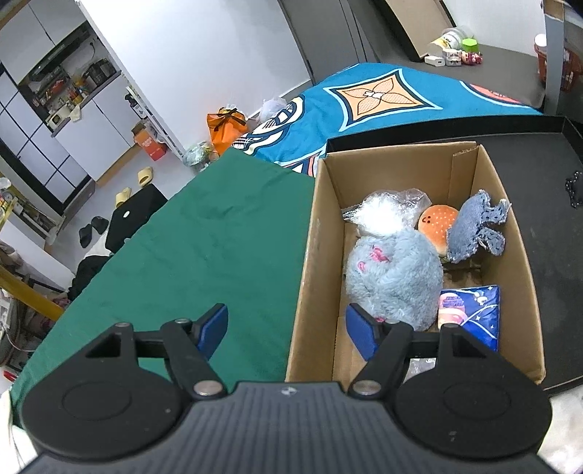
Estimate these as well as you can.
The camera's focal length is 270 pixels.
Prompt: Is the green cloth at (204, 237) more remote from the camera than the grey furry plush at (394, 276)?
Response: Yes

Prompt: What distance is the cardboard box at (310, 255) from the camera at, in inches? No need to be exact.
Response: 7 inches

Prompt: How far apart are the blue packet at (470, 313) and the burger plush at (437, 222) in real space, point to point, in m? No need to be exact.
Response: 0.09 metres

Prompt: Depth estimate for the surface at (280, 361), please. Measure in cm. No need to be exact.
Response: 25 centimetres

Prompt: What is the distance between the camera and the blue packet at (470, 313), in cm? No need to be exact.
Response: 16 centimetres

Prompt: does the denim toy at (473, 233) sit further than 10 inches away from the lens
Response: No

